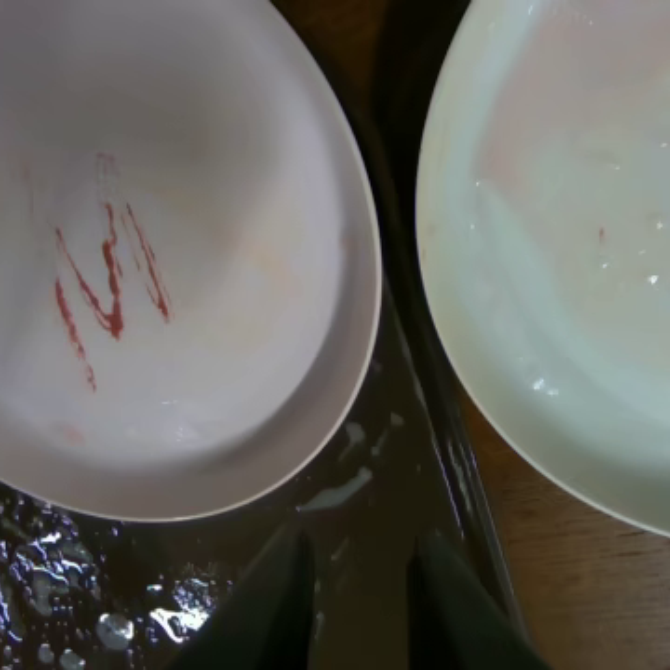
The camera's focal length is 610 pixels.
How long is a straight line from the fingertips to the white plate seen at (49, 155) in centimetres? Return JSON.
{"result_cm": 16.2}

